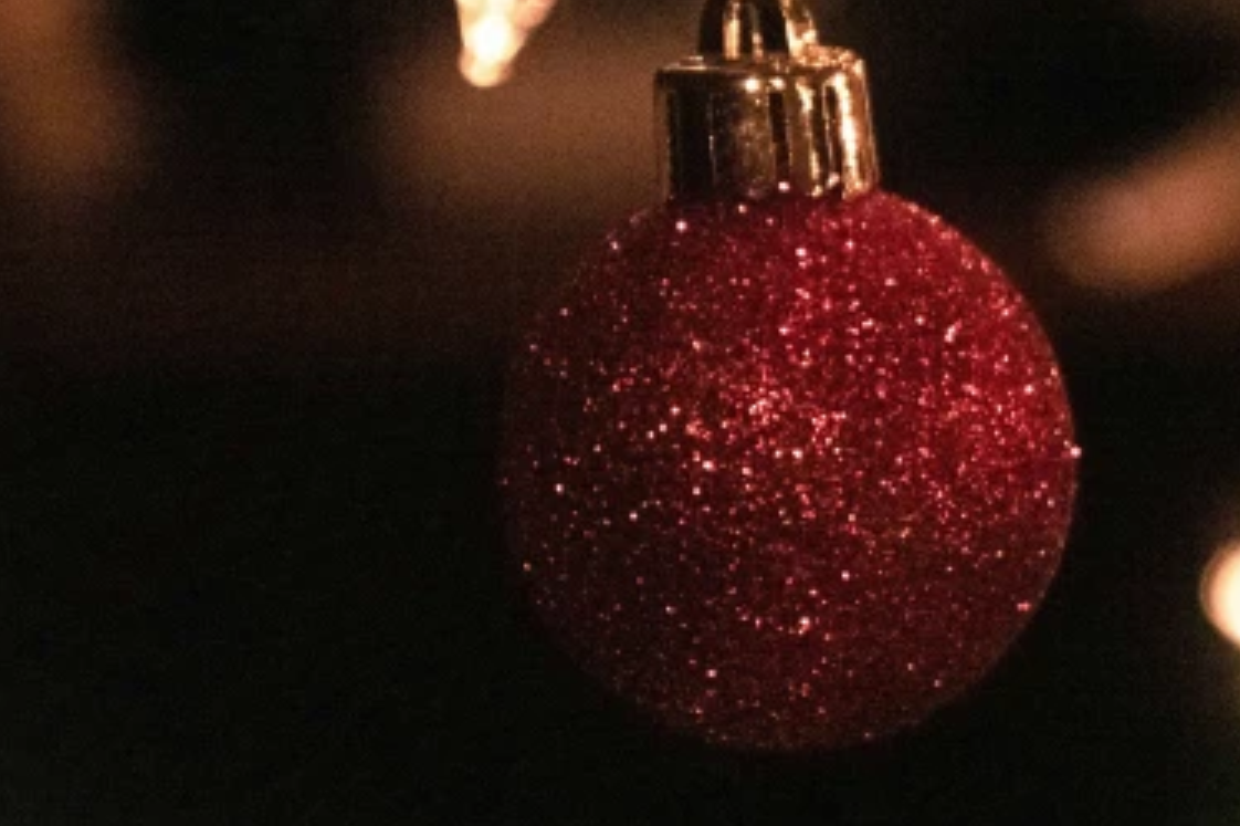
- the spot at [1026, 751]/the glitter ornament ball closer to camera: The glitter ornament ball.
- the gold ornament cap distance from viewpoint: 15cm.
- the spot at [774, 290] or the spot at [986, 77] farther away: The spot at [986, 77].
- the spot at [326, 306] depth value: 25cm.
